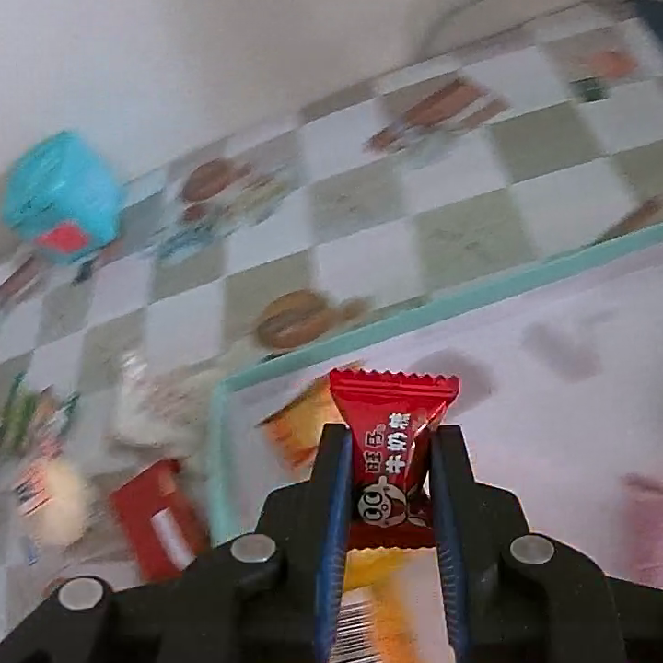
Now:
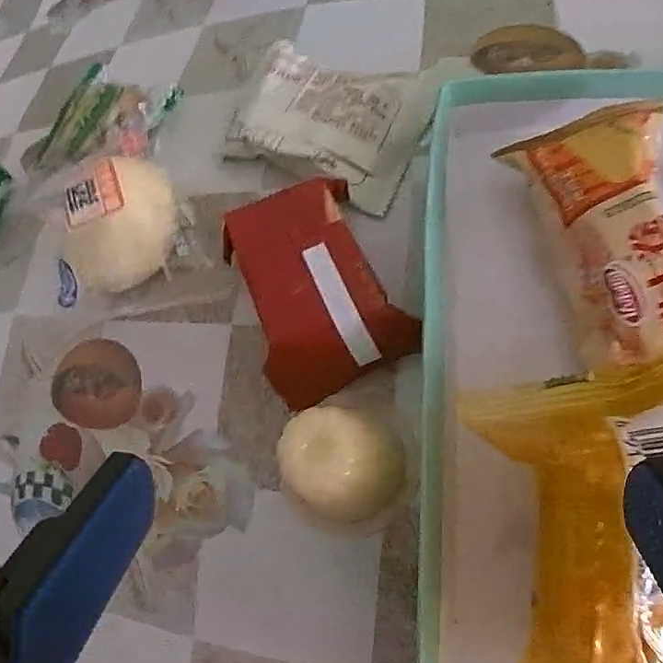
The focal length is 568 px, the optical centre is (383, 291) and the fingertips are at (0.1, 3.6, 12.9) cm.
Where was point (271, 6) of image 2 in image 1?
[125, 308]
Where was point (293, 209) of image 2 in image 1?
[146, 488]
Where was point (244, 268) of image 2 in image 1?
[128, 529]
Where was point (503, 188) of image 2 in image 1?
[263, 449]
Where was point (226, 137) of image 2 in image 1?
[108, 431]
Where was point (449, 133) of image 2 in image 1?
[230, 415]
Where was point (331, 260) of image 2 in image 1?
[172, 518]
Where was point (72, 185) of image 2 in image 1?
[18, 484]
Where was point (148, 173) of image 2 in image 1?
[63, 471]
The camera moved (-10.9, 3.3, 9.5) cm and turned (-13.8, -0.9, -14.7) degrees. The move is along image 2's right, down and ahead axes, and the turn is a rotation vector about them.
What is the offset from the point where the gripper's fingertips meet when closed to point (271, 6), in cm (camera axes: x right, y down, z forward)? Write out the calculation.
Same point in image 1: (125, 308)
Lens distortion: too large to triangulate
Estimated depth ≈ 29.5 cm
Right of the camera ≈ -6.5 cm
Down from the camera ≈ -16.5 cm
Offset = (right, down, depth) − fingertips = (-6.5, -16.5, 29.5) − (0.1, 3.6, 12.9) = (-6.6, -20.1, 16.6) cm
Between the fingers? no
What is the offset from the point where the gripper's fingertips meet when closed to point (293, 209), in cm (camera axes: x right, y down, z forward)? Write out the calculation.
Same point in image 1: (146, 488)
Lens distortion: too large to triangulate
Estimated depth ≈ 20.3 cm
Right of the camera = (x − centre x) × depth / focal length = (293 − 383) × 20.3 / 568 = -3.2 cm
Down from the camera = (y − centre y) × depth / focal length = (209 − 291) × 20.3 / 568 = -2.9 cm
Offset = (right, down, depth) − fingertips = (-3.2, -2.9, 20.3) − (0.1, 3.6, 12.9) = (-3.3, -6.5, 7.4) cm
Between the fingers? no
